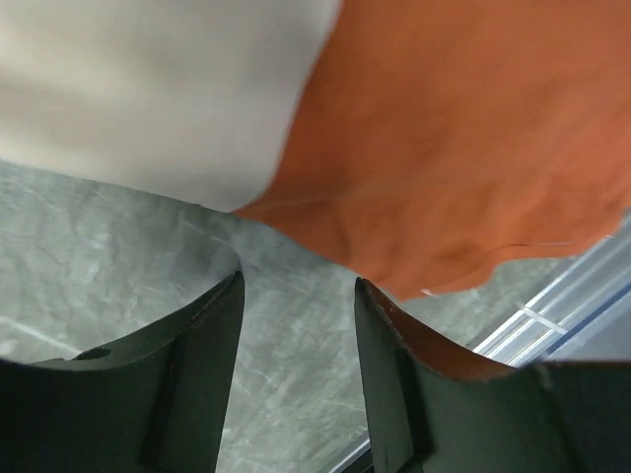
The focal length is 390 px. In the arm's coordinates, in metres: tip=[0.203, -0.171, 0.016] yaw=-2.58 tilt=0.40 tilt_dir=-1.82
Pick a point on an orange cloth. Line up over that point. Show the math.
Orange cloth: pixel (458, 143)
Going straight down, the gripper lands at: (292, 268)
Offset right in the image ≈ 0.063 m
Offset up in the image ≈ 0.048 m
Image right, in the arm's axes = (cos(yaw), sin(yaw)) = (cos(-2.58), sin(-2.58)) = (-0.846, -0.533)
Image up, in the arm's axes = (-sin(yaw), cos(yaw)) = (0.533, -0.846)
Move = offset right · image right + offset up · image up = 0.063 · (-0.846, -0.533) + 0.048 · (0.533, -0.846) = (-0.028, -0.074) m
Goal = tip + move = (0.203, -0.171) + (-0.028, -0.074) = (0.175, -0.245) m
Length of the move = √((-0.028)² + (-0.074)²) = 0.079 m
Already lined up (within 0.02 m)? 0.079 ≥ 0.02, so no
